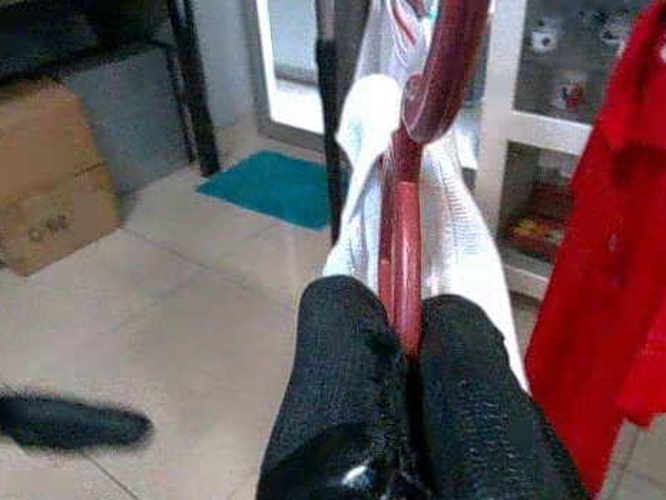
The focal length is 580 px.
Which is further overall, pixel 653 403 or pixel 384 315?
pixel 653 403

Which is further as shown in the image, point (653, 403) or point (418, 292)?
point (653, 403)

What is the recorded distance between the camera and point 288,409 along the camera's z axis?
68 millimetres

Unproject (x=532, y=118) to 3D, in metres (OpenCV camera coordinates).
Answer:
(0.385, -0.254, 1.109)

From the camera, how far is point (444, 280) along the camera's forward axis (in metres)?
0.129

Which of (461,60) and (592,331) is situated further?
(592,331)

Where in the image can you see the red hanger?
(404, 234)

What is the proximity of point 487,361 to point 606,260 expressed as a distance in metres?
0.592

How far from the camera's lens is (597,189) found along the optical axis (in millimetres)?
606

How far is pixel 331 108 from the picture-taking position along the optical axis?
0.740m

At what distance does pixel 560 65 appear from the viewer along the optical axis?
1.068 meters

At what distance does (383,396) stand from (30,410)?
0.253m

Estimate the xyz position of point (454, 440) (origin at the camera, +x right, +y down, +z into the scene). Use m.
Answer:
(0.013, 0.021, 0.062)

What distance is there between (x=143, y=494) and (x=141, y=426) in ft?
2.792

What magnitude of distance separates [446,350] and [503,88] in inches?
43.86

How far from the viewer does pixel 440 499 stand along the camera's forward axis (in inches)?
2.36

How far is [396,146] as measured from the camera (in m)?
0.097

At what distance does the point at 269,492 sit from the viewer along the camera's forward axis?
62 millimetres
